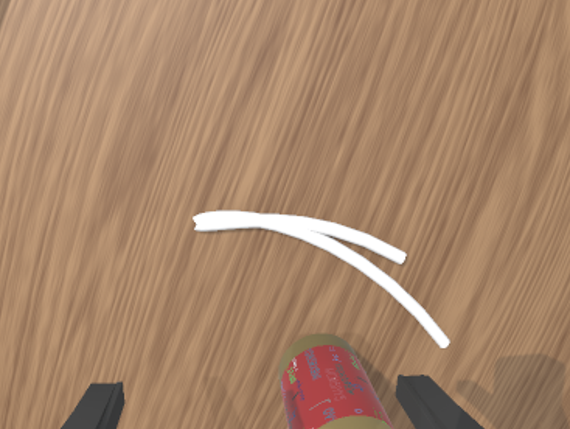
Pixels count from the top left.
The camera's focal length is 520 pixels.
Pixel x=435, y=19 sits 24.1 centimetres from the camera.
From pixel x=517, y=156 to pixel x=41, y=330 it is 27.2 centimetres.
A straight line from pixel x=263, y=14 to pixel x=438, y=246 would be 14.5 centimetres long.
The actual distance between pixel x=435, y=19 and pixel x=59, y=101 is close to 18.9 centimetres.
From the look of it, pixel x=443, y=224 is 26.1 centimetres from the camera.
Measured from the camera, pixel x=41, y=330 is 24.8 centimetres away.
